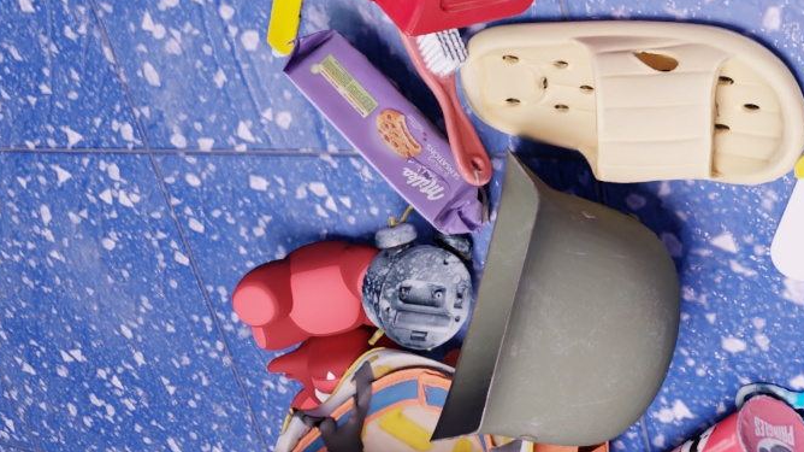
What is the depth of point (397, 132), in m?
0.849
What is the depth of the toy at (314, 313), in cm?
103.2
